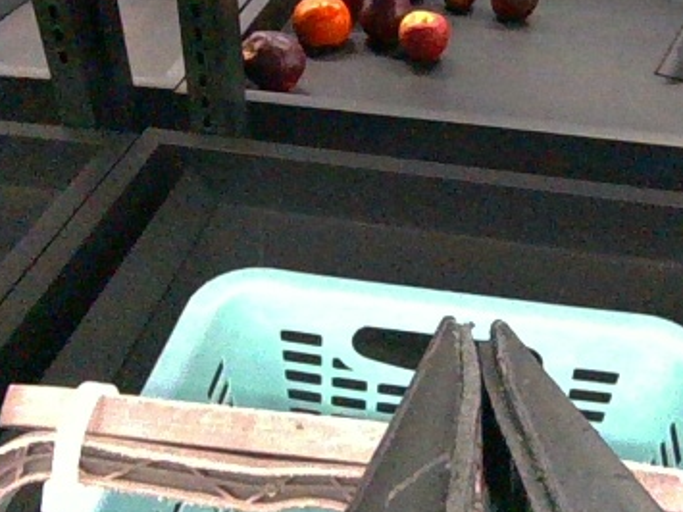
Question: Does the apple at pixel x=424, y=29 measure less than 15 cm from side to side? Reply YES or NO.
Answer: YES

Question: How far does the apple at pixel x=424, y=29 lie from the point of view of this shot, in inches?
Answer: around 43.5 in

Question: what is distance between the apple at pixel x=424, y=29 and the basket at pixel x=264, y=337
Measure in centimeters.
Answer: around 74.4 cm

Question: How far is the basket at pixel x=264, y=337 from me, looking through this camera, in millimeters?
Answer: around 434 mm

